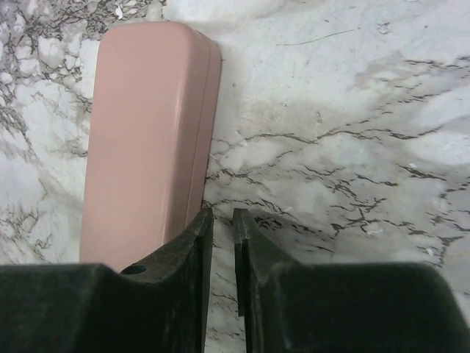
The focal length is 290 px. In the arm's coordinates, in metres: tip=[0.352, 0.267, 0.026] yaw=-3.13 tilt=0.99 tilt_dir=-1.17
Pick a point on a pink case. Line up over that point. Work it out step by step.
Pink case: at (158, 68)
Going straight down, the gripper lands at: (232, 211)
Offset right in the picture ≈ -0.022 m
Offset up in the picture ≈ 0.071 m
Picture right, in the arm's axes = (cos(yaw), sin(yaw)) = (cos(-3.13), sin(-3.13)) = (-1.000, -0.012)
Picture up, in the arm's axes = (-sin(yaw), cos(yaw)) = (0.012, -1.000)
Move = offset right * picture right + offset up * picture up = -0.022 * (-1.000, -0.012) + 0.071 * (0.012, -1.000) = (0.023, -0.071) m
Goal = tip + move = (0.352, 0.267) + (0.023, -0.071) = (0.375, 0.196) m
Distance to move = sqrt(0.023^2 + (-0.071)^2) = 0.075 m
Lined up before the move (within 0.02 m)? 0.075 >= 0.02, so no
